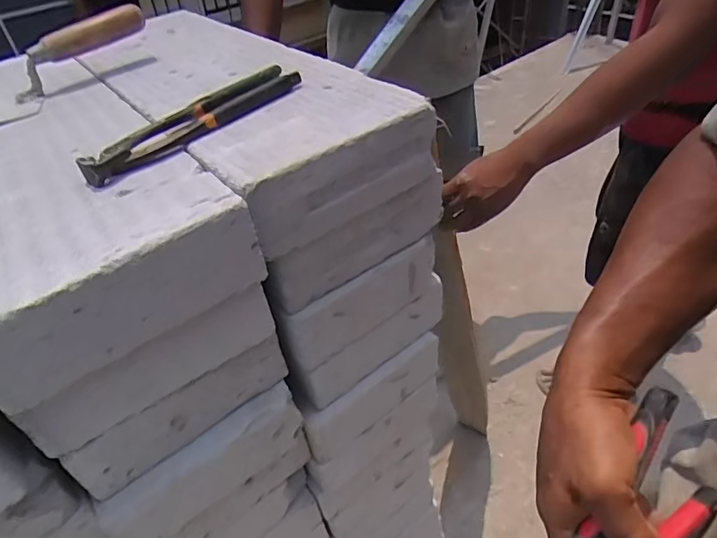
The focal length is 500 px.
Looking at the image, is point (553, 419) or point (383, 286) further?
point (383, 286)

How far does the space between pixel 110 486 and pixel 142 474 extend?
0.026 m

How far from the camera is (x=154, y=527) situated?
0.444 m

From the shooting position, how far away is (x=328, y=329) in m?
0.494

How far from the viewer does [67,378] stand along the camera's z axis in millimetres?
334

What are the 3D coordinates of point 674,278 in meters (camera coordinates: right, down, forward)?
(0.200, 0.006, 0.314)

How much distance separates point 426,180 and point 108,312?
0.297 metres

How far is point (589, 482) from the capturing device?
27.3 cm

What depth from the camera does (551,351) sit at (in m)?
1.530

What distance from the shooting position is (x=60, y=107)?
21.75 inches

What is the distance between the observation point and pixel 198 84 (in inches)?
21.56

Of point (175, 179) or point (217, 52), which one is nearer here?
point (175, 179)

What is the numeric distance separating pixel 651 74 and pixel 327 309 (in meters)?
0.494

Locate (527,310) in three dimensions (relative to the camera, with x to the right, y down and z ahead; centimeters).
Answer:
(60.9, 14.8, 178.2)

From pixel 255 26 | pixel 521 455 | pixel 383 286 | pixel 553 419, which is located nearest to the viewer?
pixel 553 419

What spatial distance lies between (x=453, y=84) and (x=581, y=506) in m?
1.073

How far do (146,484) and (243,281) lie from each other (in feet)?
0.687

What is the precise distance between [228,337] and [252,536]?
32.1 centimetres

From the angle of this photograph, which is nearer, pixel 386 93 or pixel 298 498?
pixel 386 93

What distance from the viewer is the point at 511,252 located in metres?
1.954

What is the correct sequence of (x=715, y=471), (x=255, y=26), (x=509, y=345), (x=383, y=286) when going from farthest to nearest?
(x=509, y=345), (x=255, y=26), (x=383, y=286), (x=715, y=471)

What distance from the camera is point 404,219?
0.495 metres

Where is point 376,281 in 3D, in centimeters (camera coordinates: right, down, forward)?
(1.9, 1.3, 52.0)
